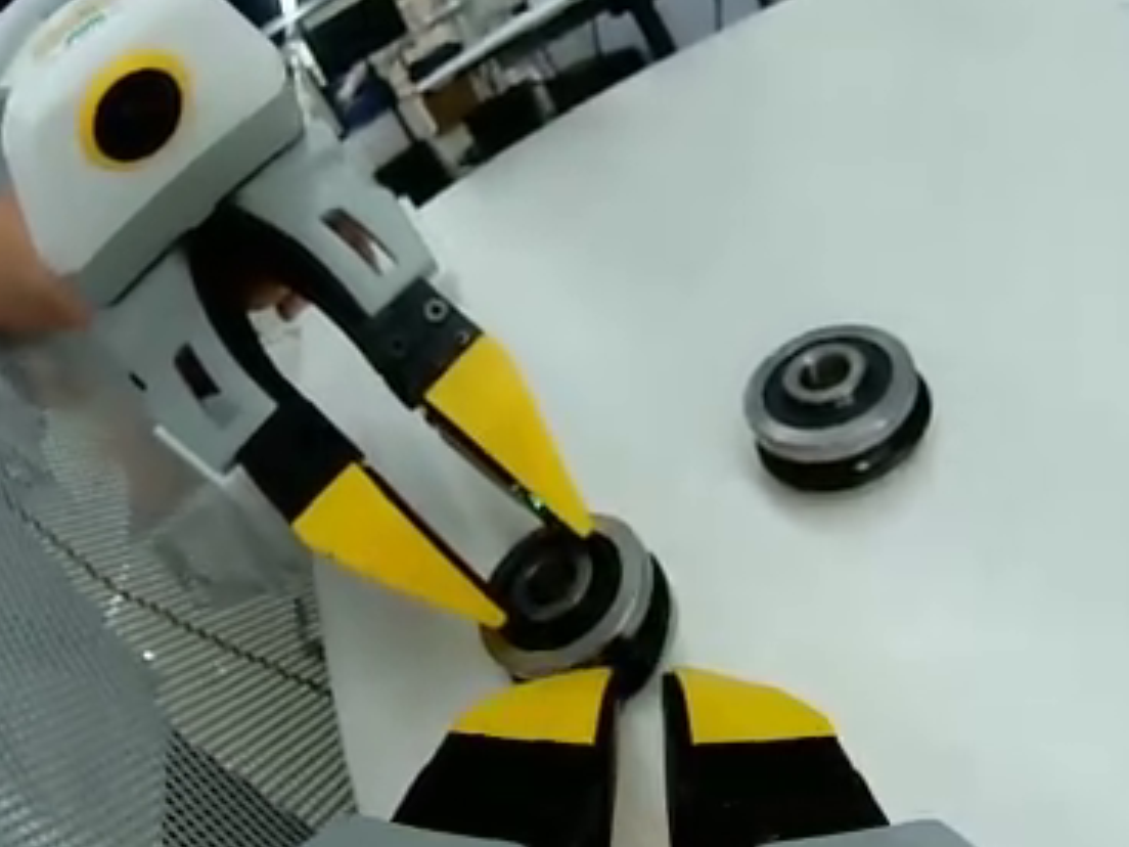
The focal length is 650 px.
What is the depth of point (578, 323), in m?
0.26
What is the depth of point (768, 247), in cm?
24.5
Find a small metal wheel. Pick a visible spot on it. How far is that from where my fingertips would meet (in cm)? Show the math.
Where the fingertips would meet: pixel (659, 641), depth ≈ 12.5 cm
Small metal wheel: pixel (839, 400), depth ≈ 13.9 cm
Forward = object depth − fingertip depth = 13.9 − 12.5 = 1.4 cm
Right of the fingertips ≈ 4.0 cm
Down from the fingertips ≈ -5.0 cm
Straight-line distance = √(forward² + right² + down²) = √(1.4² + 4.0² + (-5.0)²) = 6.6 cm
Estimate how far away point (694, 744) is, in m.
0.08
